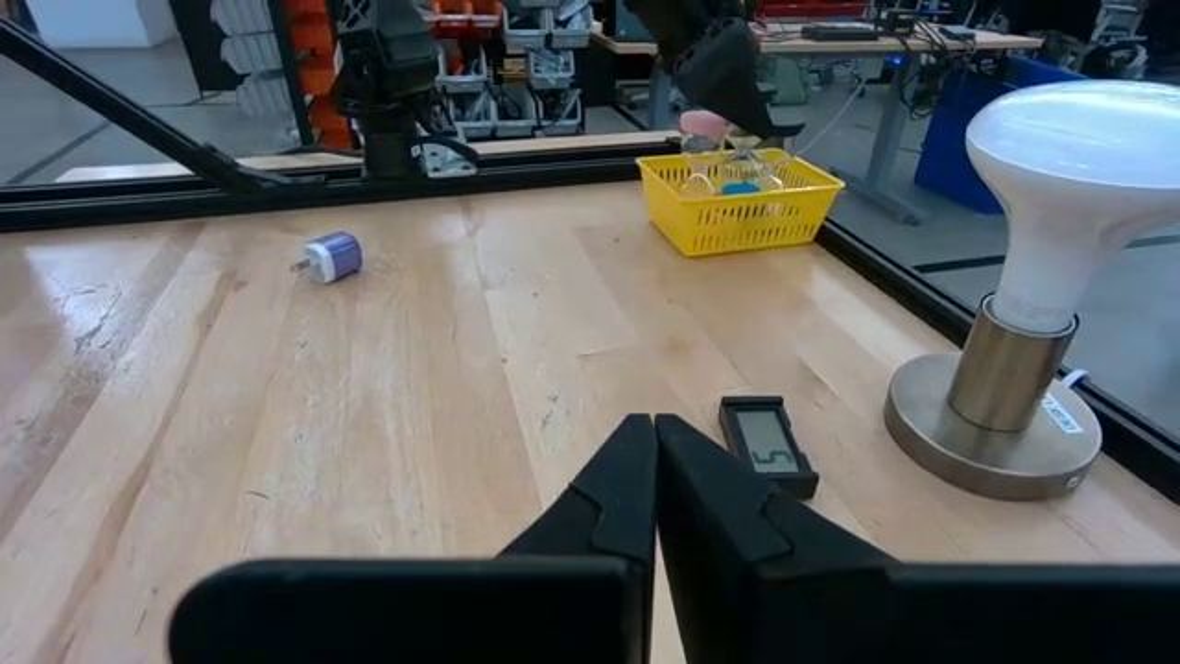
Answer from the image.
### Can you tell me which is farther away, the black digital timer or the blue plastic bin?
The blue plastic bin

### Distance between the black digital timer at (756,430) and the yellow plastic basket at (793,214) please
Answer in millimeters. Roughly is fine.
262 mm

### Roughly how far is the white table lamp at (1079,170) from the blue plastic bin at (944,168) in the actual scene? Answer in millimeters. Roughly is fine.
3172 mm

